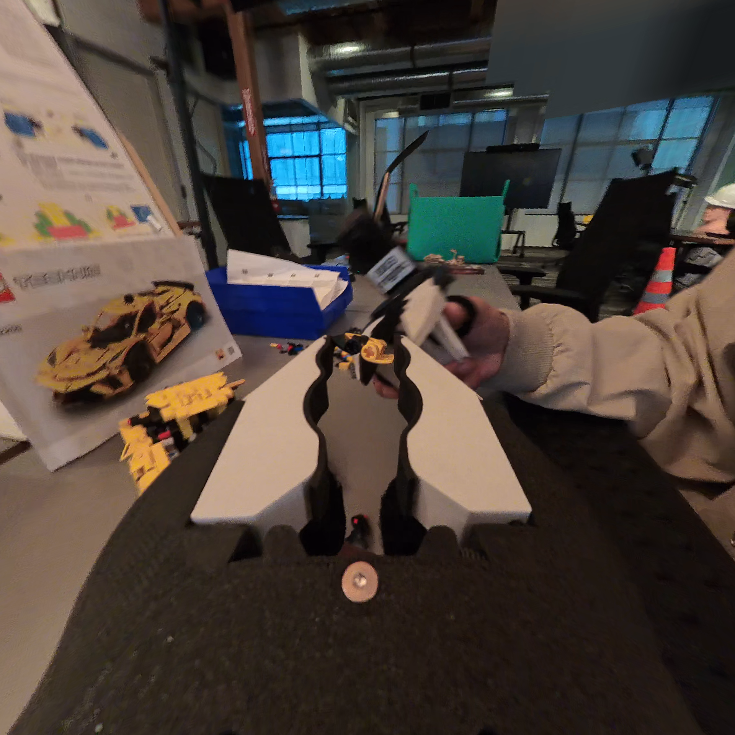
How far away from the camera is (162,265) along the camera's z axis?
404mm

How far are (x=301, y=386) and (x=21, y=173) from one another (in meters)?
0.458

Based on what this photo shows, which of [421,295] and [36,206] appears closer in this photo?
[421,295]

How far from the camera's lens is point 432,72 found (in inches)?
181.39

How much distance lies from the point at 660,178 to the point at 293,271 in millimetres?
1123

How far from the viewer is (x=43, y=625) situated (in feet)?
0.601

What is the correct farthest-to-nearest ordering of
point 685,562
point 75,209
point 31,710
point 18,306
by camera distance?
point 75,209 > point 18,306 > point 685,562 > point 31,710

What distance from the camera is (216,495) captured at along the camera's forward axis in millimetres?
67

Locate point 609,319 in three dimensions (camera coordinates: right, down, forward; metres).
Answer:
(0.270, -0.053, 0.344)

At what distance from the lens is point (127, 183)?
426 mm

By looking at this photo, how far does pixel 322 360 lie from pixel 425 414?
0.047 m

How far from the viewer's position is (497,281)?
1.035 metres

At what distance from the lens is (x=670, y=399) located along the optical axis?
311 mm

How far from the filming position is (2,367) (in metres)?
0.257

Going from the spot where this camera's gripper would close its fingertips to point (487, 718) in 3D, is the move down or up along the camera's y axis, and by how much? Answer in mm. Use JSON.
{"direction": "down", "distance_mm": 57}

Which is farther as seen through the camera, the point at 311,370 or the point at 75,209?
the point at 75,209

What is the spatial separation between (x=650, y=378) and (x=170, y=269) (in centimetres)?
57.5

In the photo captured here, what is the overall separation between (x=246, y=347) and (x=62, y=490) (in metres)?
0.317

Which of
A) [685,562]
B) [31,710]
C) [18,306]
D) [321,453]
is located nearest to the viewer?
[31,710]

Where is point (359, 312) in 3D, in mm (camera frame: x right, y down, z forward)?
(-19, -131, 729)

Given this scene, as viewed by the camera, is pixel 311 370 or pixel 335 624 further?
pixel 311 370

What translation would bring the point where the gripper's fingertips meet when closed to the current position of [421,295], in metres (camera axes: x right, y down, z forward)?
(0.037, -0.036, 0.061)

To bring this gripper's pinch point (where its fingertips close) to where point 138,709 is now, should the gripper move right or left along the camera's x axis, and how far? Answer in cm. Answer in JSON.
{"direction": "left", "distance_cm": 2.8}

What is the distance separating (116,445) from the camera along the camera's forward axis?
323 mm

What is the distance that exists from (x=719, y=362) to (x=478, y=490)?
14.76 inches

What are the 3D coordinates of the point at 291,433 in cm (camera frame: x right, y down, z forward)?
(-2.0, 1.8, 8.2)

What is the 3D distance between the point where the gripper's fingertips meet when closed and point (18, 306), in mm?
322
